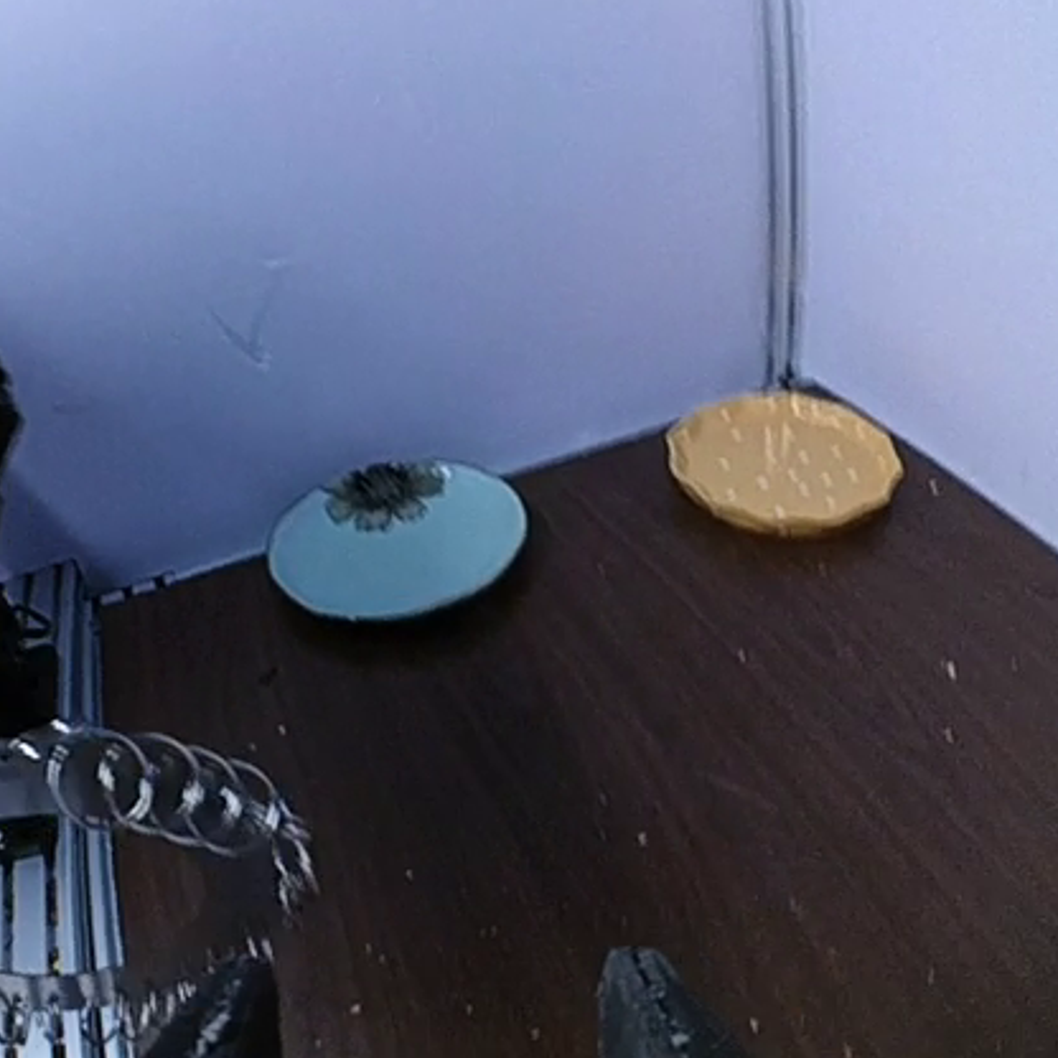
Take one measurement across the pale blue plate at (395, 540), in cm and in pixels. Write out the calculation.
Real size ≈ 19.8 cm
Edge pixels: (267, 548), (526, 534)
Size in pixels = √((526 − 267)² + (548 − 534)²) = 259 px
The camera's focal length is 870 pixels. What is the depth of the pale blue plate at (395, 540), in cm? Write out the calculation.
Depth = focal length × real size / size in pixels = 870 × 19.8 / 259 = 66.5 cm
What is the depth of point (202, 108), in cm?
57.4
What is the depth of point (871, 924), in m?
0.360
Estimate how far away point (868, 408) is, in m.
0.742
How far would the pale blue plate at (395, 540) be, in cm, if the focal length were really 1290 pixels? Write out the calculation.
Depth = focal length × real size / size in pixels = 1290 × 19.8 / 259 = 98.6 cm
